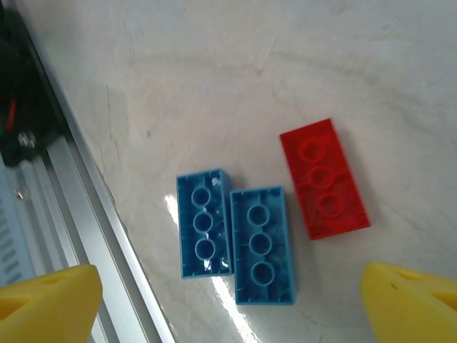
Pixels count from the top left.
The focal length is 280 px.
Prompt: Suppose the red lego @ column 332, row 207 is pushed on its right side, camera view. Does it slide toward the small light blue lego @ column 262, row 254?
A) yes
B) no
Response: A

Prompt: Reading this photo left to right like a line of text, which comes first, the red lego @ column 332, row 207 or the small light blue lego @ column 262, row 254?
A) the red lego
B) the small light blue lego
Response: B

